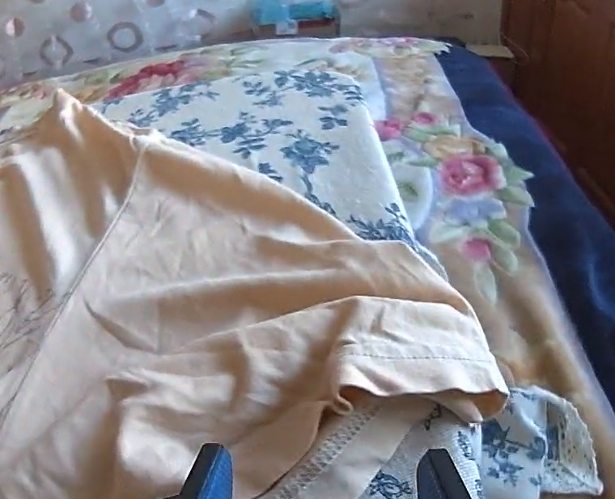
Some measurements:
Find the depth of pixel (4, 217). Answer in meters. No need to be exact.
0.25 m
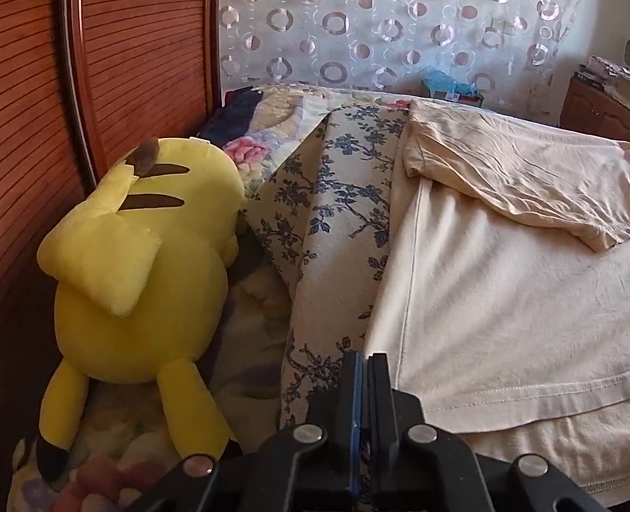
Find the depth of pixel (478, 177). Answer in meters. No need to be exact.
0.28 m
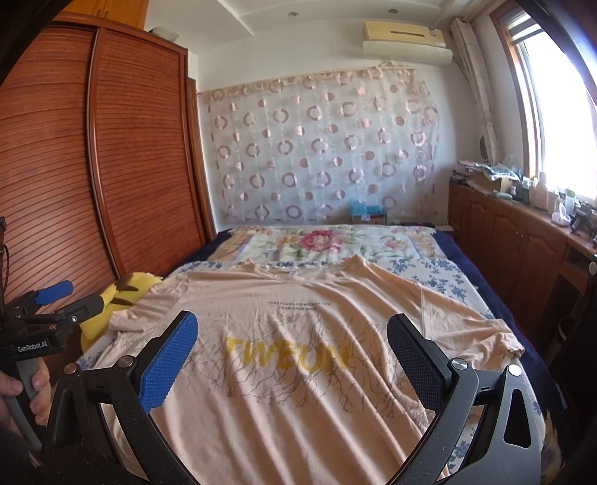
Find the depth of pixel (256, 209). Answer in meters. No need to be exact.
2.29 m
